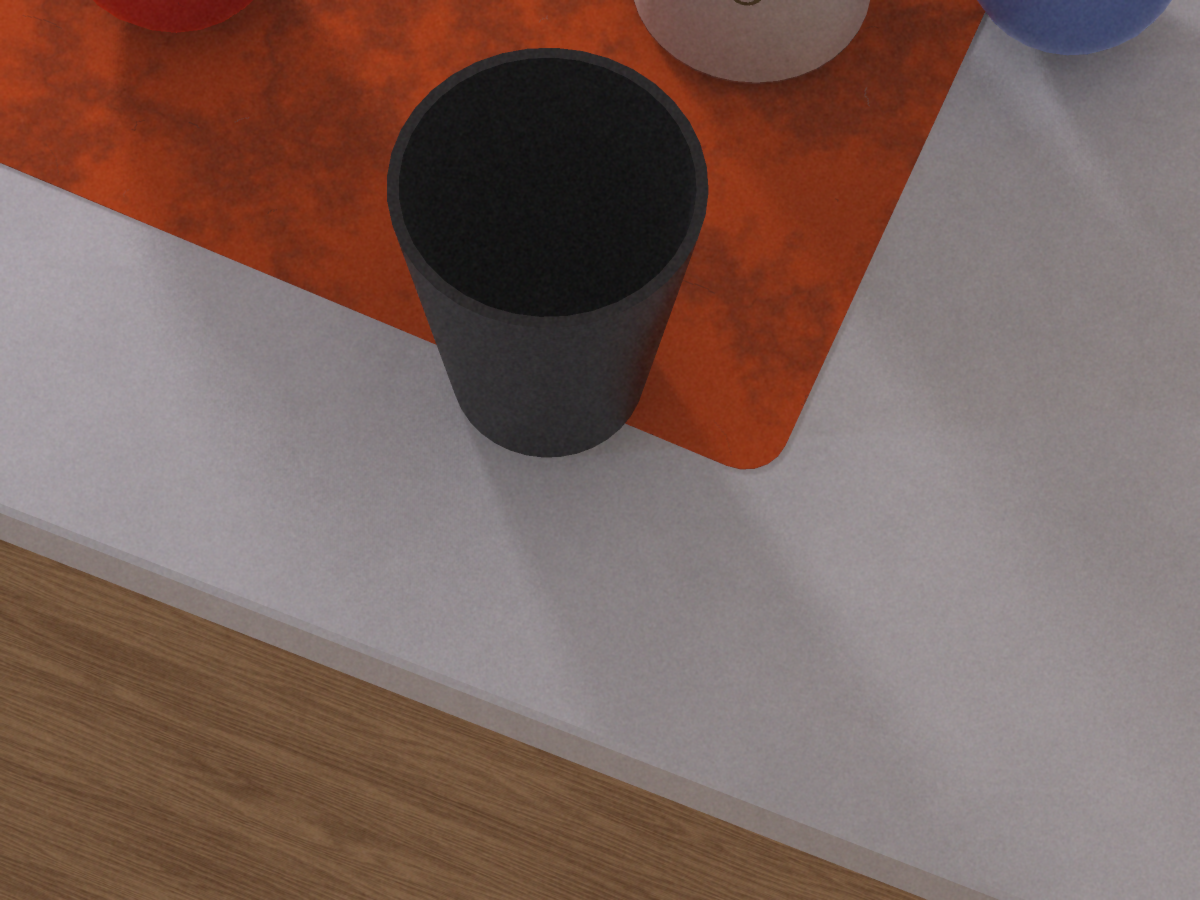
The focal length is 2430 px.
How far is the cup near (547, 235) away from pixel (746, 111)? Best guess: 8.9 cm.
depth of the cup near (547, 235) It's about 68.5 cm away.
Tell me whether pixel (643, 82) is closer to the camera than pixel (422, 41). Yes or no? Yes
Need the closer of pixel (589, 811) and pixel (746, 111) to the camera. Going with pixel (746, 111).
Is the camera more than 30 cm away from pixel (665, 260)? Yes or no? Yes
What's the distance to pixel (965, 235) from the camera position? I'd estimate 72.0 cm.
